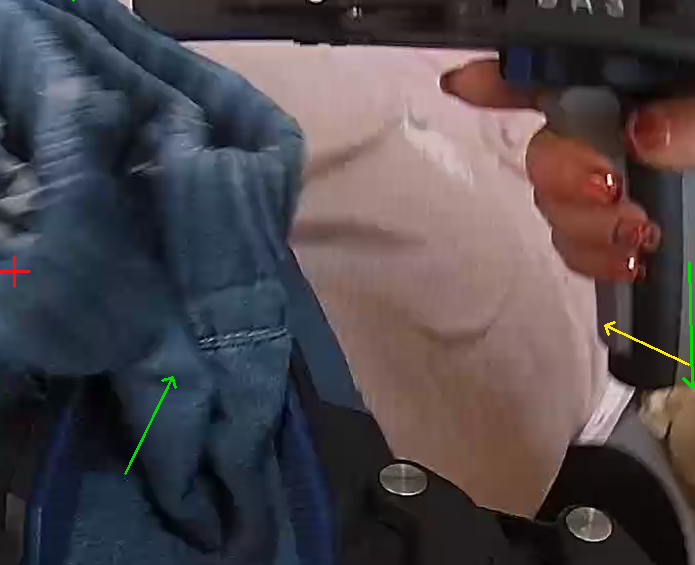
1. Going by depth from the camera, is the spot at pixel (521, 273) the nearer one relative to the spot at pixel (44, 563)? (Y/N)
N
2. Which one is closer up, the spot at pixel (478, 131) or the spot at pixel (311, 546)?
spot at pixel (311, 546)
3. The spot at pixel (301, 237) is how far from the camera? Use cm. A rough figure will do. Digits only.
27
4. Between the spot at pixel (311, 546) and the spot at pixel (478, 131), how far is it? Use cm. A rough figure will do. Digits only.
45
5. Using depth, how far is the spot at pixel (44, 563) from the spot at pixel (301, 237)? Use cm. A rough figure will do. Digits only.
21
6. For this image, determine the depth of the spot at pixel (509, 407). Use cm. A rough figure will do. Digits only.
30
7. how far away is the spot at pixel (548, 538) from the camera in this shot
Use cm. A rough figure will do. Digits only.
8
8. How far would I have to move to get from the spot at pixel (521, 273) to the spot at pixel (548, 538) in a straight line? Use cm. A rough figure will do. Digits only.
31
